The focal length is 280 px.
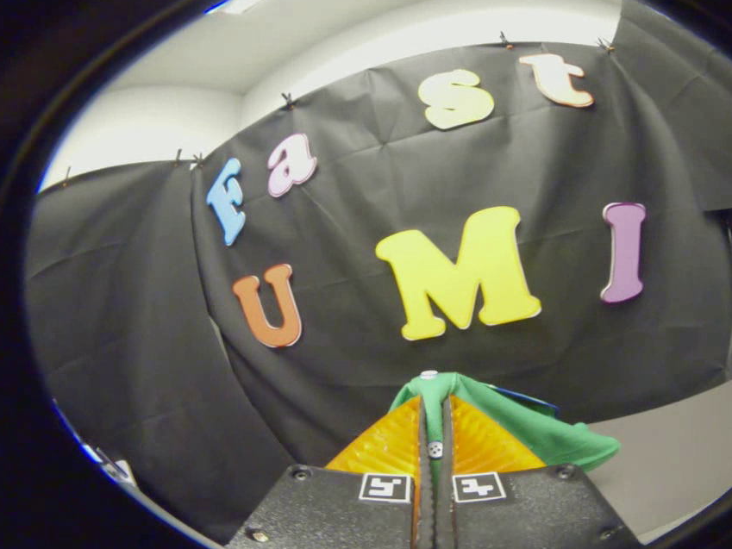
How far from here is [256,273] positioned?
98.7 centimetres

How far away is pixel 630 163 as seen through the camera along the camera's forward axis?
1.395 ft

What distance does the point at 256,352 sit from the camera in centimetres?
101.0

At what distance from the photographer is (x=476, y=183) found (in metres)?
0.627

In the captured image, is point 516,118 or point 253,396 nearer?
point 516,118

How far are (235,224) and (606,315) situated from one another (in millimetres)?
1277

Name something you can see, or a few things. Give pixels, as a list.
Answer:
- black cloth wall (139, 336)
- pale ceiling (360, 13)
- grey bench (690, 457)

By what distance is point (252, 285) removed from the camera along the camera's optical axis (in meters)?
0.996

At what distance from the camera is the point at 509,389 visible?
657 mm

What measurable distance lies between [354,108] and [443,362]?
0.947 metres

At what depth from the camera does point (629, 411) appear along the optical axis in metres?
0.476

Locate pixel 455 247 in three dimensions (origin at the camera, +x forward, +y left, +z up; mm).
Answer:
(666, -217, 78)

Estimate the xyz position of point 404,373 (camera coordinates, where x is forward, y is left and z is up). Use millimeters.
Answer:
(778, -103, -333)

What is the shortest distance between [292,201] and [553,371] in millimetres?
994

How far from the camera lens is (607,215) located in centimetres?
48.7

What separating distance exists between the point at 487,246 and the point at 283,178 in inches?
28.03

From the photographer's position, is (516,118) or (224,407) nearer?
(516,118)

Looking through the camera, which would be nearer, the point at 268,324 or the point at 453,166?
the point at 453,166
